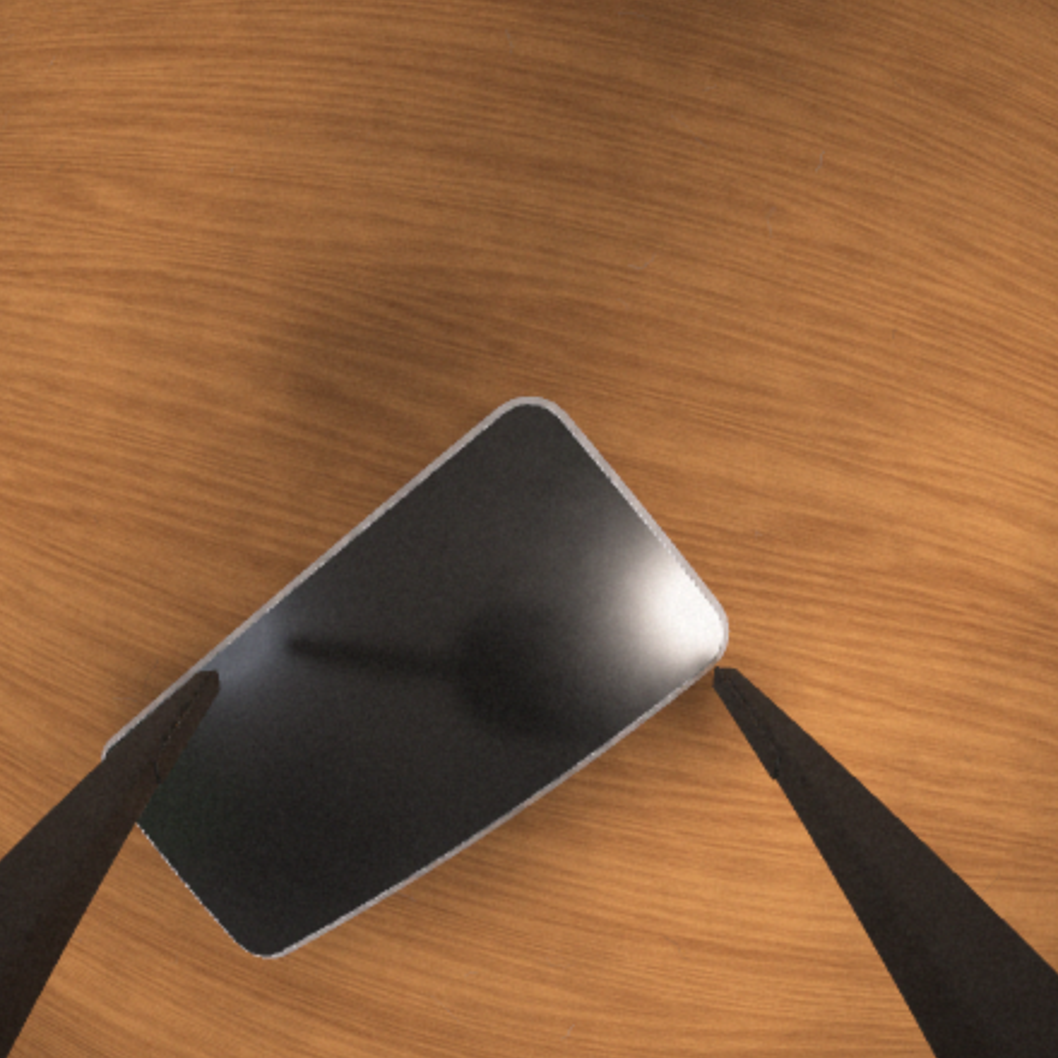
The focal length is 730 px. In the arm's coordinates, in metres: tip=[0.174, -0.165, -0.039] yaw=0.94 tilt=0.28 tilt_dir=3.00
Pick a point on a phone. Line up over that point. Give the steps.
Phone: pixel (429, 681)
Where the gripper would land: (474, 670)
Gap right in the picture ≈ -0.010 m
Gap up in the picture ≈ -0.003 m
Picture right, in the arm's axes = (cos(yaw), sin(yaw)) = (cos(0.94), sin(0.94)) = (0.590, 0.808)
Picture up, in the arm's axes = (-sin(yaw), cos(yaw)) = (-0.808, 0.590)
Move = gap right · picture right + gap up · picture up = -0.010 · (0.590, 0.808) + (-0.003) · (-0.808, 0.590) = (-0.003, -0.010) m
Goal = tip + move = (0.174, -0.165) + (-0.003, -0.010) = (0.171, -0.175) m
Length of the move = √((-0.003)² + (-0.010)²) = 0.010 m
Lined up to begin with (within 0.02 m)? 0.010 < 0.02, so yes
